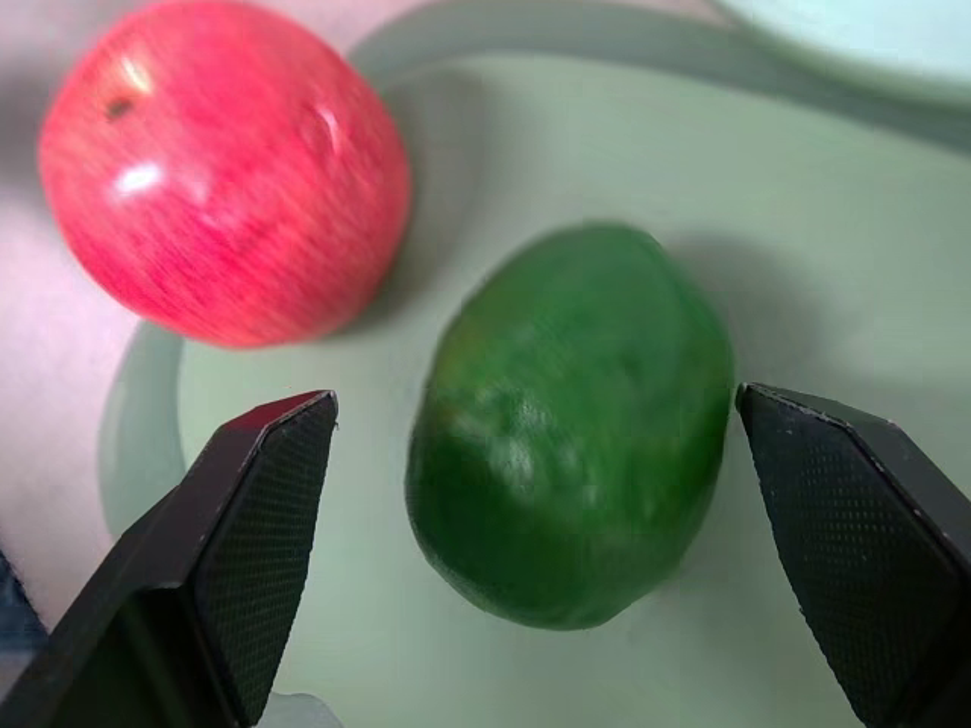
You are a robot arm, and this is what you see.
> Give me the width of the dark green oval toy lime, please.
a) 4.9cm
b) 23.5cm
c) 10.7cm
d) 51.6cm
a
